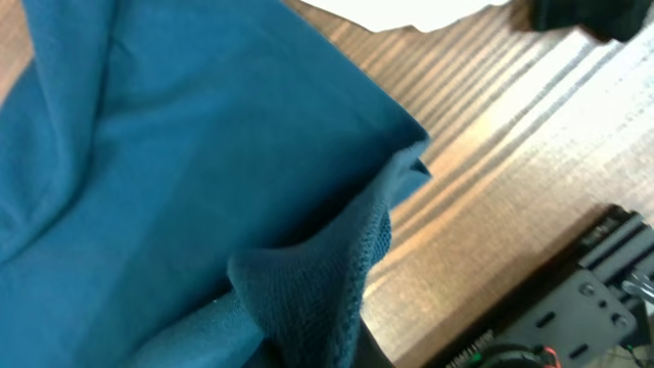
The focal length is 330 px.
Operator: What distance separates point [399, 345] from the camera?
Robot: about 267 mm
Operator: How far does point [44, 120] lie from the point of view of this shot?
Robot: about 193 mm
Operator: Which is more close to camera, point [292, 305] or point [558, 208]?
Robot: point [292, 305]
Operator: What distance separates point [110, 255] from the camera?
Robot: about 239 mm
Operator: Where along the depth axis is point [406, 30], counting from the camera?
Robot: about 207 mm
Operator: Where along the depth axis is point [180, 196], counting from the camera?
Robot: about 229 mm
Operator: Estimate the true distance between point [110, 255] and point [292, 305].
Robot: about 214 mm
